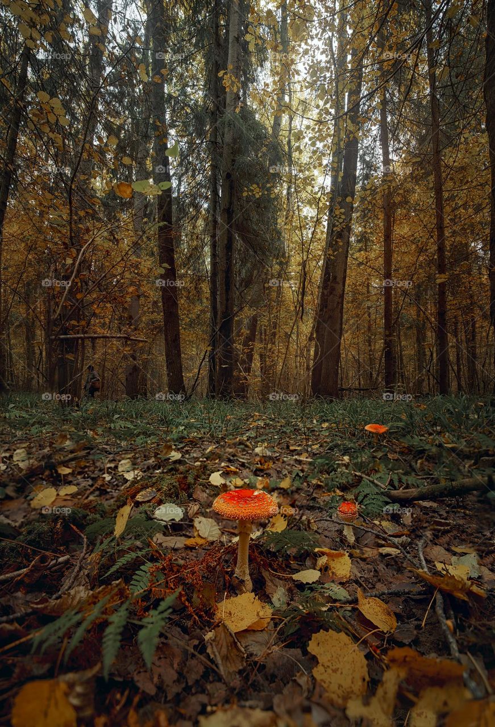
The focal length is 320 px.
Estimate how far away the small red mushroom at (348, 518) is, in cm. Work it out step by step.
Edge pixels: (352, 501), (347, 541)
Physical size: about 7.9 cm
Size in the image = sqrt((352 - 347)^2 + (541 - 501)^2) = 40 px
Depth = focal length * physical size / size in the image = 320 * 7.9 / 40 = 63.2 cm
